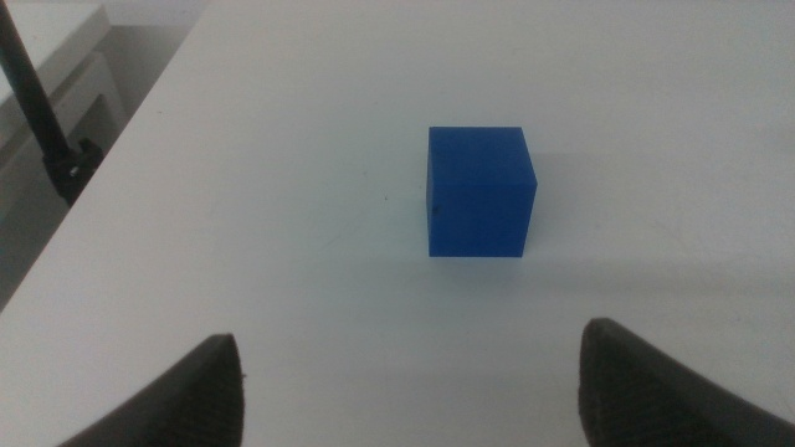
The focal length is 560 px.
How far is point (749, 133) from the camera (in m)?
0.369
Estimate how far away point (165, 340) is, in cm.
25.4
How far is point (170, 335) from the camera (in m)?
0.256
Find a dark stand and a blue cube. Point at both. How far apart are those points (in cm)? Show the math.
Dark stand: pixel (45, 124), depth ≈ 43.3 cm
Blue cube: pixel (480, 190), depth ≈ 25.7 cm
Offset in the image plane ≈ 31.6 cm
Depth offset = 43.3 − 25.7 = 17.6 cm
Total distance = √(offset in the image plane² + depth offset²) = √(31.6² + 17.6²) = 36.2 cm
